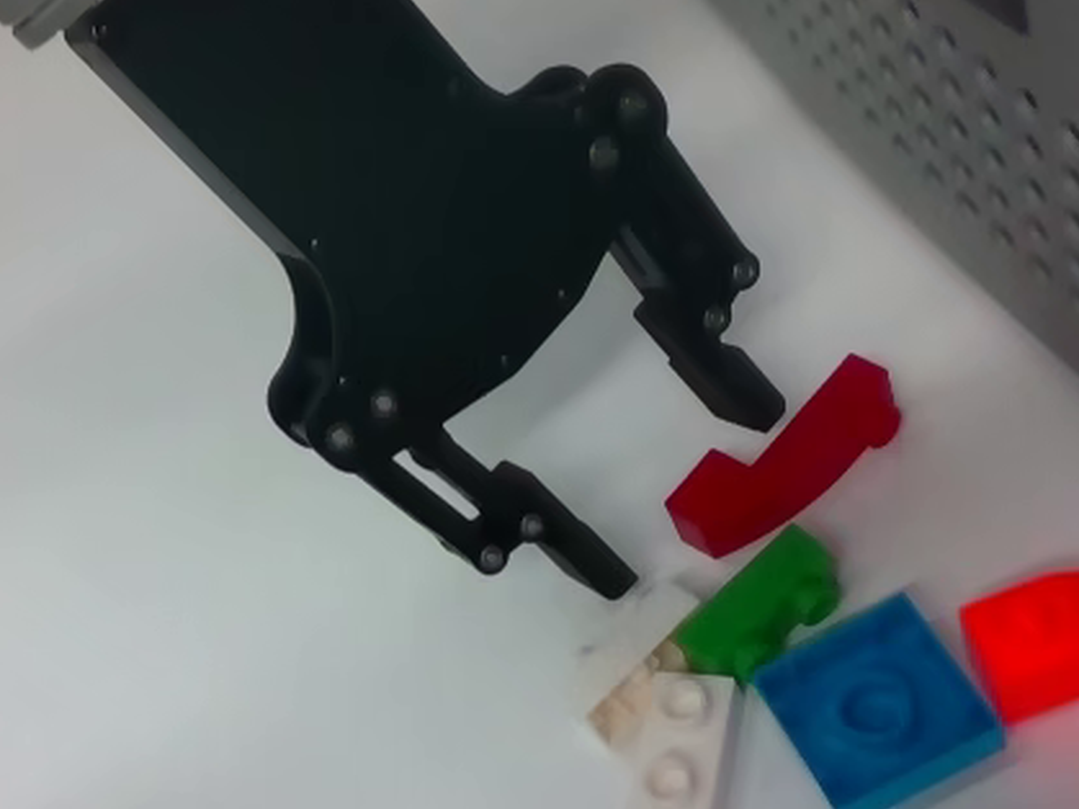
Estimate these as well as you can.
Input: Do you know how wide the green block at (781,591) is?
Output: 0.015 metres.
Input: Give me the longest visible dimension of the green block at (781,591).
Output: 0.033 metres.
Input: Is the cyan block at (874,702) small enough across to fit a 0.07 metres opening?
Output: Yes.
